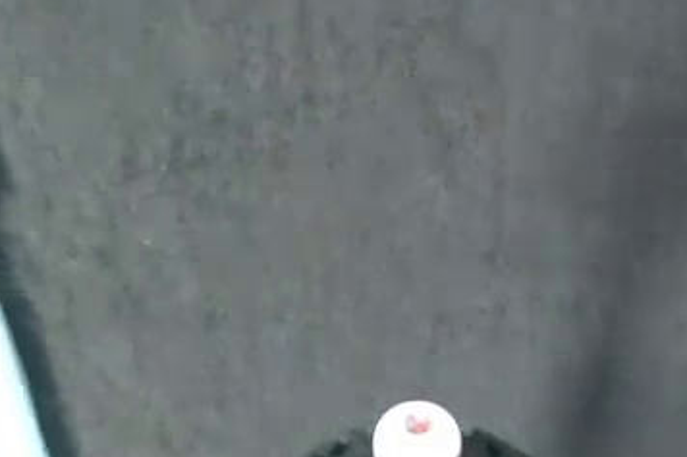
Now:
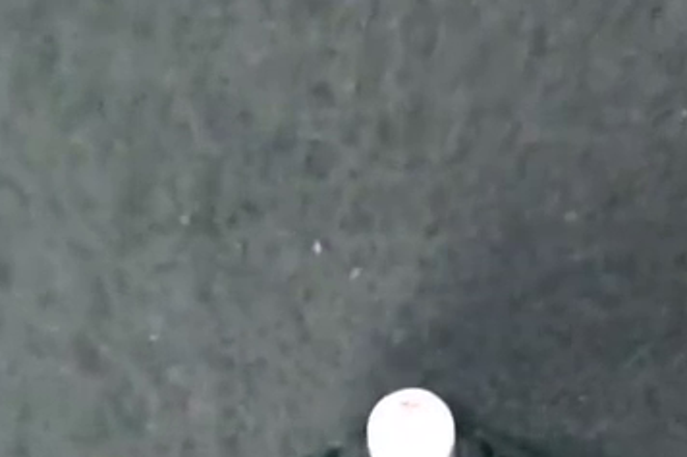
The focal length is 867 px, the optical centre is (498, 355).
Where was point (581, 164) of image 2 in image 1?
[419, 122]
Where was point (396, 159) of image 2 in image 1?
[296, 121]
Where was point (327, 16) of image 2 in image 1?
[240, 29]
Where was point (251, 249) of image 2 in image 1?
[208, 185]
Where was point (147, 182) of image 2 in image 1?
[136, 142]
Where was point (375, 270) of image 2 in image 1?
[291, 197]
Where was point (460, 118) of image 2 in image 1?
[335, 93]
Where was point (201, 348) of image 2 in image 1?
[182, 252]
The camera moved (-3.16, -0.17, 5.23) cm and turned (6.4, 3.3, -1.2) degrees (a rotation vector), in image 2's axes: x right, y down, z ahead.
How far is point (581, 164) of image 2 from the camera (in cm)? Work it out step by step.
Match in image 1: (419, 122)
Lens distortion: small
Without the rotation = (419, 122) rotated by (-6.4, -3.3, 1.2) degrees = (375, 220)
Parallax in x = 375 − 581 = -206 px
Pixels from centre = 375 − 498 = -123 px
Depth = (focal length × move right − pixels from centre × move ahead) ÷ parallax = (867 × (-3.16) − (-123) × 5.23) ÷ (-206) = (-2739.72 − (-643.29)) ÷ (-206) = -2096.43 ÷ (-206) = 10.2 cm
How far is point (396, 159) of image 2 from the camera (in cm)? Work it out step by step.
Match in image 1: (296, 121)
Lens distortion: small
Without the rotation = (296, 121) rotated by (-6.4, -3.3, 1.2) degrees = (252, 215)
Parallax in x = 252 − 396 = -144 px
Pixels from centre = 252 − 498 = -246 px
Depth = (focal length × move right − pixels from centre × move ahead) ÷ parallax = (867 × (-3.16) − (-246) × 5.23) ÷ (-144) = (-2739.72 − (-1286.58)) ÷ (-144) = -1453.14 ÷ (-144) = 10.1 cm
